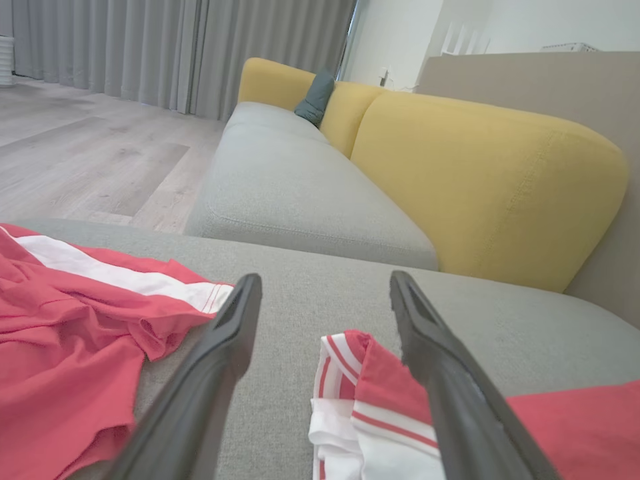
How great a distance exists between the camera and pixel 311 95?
7.937 ft

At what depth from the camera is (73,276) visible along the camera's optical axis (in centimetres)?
26.3

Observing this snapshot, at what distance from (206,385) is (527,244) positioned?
782mm

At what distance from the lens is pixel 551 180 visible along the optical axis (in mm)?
636

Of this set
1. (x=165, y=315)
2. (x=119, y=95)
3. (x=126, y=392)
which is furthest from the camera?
(x=119, y=95)

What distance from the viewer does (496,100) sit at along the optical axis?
47.29 inches

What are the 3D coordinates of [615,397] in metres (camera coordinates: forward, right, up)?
(0.329, 0.321, -0.171)

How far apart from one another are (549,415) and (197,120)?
3520mm

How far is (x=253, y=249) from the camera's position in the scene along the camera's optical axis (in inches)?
18.10

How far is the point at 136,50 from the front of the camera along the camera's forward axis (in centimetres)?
315.9

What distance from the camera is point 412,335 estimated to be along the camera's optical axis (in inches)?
3.12

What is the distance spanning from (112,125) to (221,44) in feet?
5.188

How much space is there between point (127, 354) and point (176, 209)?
4.070ft

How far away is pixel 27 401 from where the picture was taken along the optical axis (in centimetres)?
17.7

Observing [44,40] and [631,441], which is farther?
[44,40]

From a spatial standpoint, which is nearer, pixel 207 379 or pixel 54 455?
pixel 207 379

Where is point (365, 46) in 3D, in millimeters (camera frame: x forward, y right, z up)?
(2831, 386, 1665)
